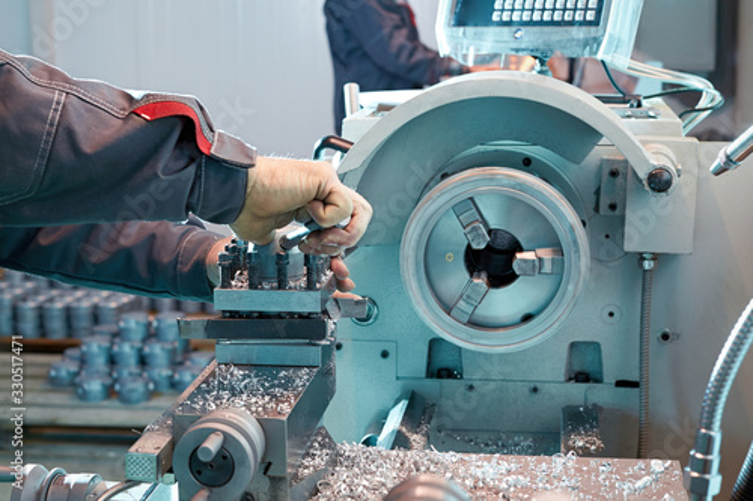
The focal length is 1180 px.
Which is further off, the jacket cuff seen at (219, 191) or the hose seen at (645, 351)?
The hose.
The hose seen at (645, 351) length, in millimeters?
Best guess, 315 millimeters.
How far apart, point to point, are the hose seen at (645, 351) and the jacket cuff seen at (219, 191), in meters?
About 0.731 meters, straight-line.
